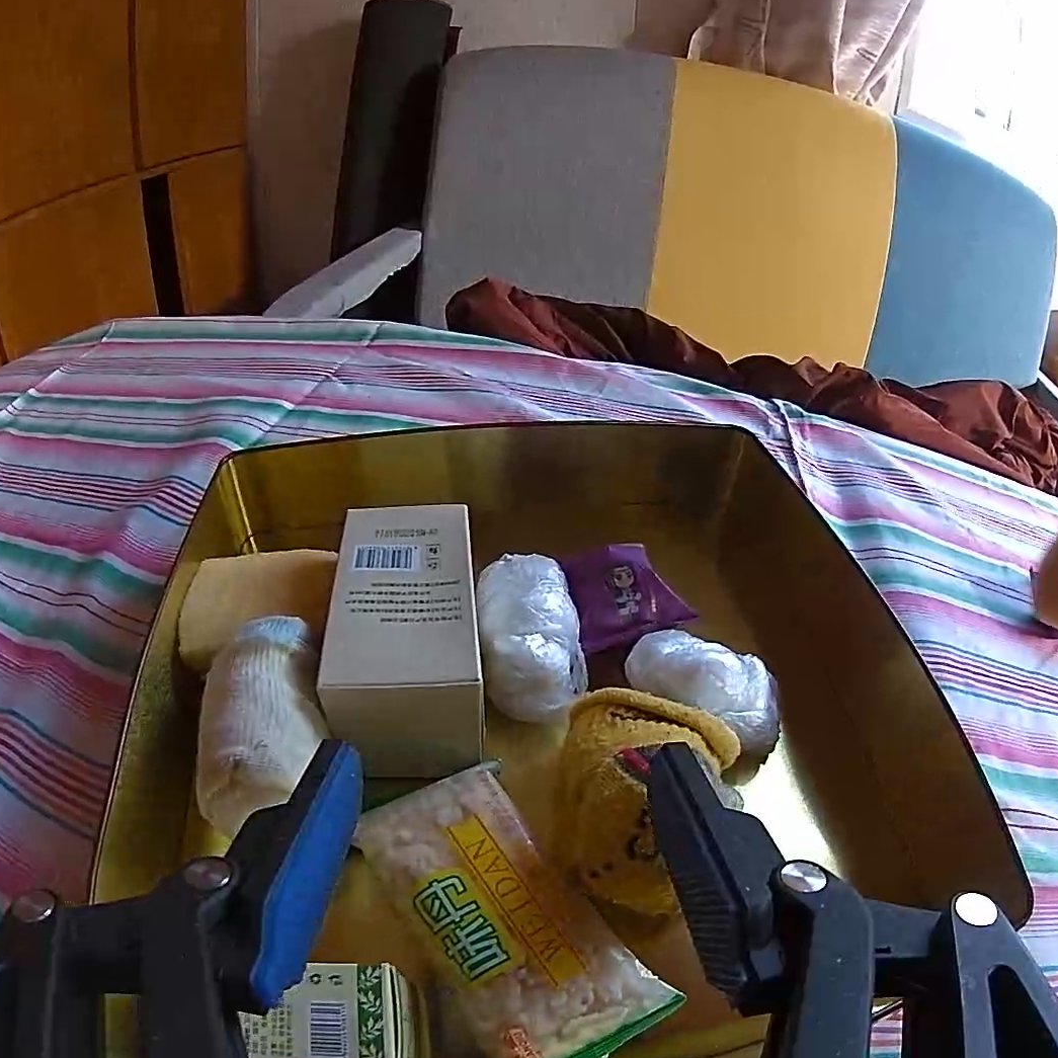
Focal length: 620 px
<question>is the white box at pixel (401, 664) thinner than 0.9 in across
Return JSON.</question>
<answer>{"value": false}</answer>
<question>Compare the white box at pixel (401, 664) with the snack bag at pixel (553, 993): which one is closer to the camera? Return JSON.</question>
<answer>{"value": "snack bag"}</answer>
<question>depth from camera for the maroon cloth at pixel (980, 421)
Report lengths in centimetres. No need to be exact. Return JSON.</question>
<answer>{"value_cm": 53}</answer>
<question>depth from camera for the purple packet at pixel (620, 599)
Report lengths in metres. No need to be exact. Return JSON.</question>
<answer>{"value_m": 0.25}</answer>
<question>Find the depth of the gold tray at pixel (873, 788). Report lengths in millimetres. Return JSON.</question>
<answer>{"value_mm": 214}</answer>
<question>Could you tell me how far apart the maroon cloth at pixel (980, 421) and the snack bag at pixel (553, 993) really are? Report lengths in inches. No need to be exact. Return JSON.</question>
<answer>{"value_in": 28}</answer>
